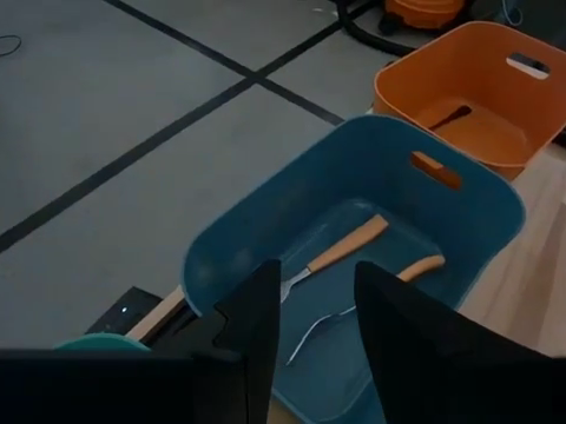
closest to lens, the spot at (270, 382) or the black fork located at (449, 116) = The spot at (270, 382).
est. distance the spot at (2, 19) to the black fork located at (449, 116) = 2734 millimetres.
the spot at (541, 85) depth from viewpoint = 510 millimetres.
the spot at (353, 368)–the spot at (270, 382) distance = 286 millimetres.
distance from camera to the spot at (459, 160) = 361 millimetres.
3D distance between the spot at (541, 85) and the spot at (262, 106) = 1502 millimetres.
sensor-to-spot at (2, 19) distance = 2268 millimetres.
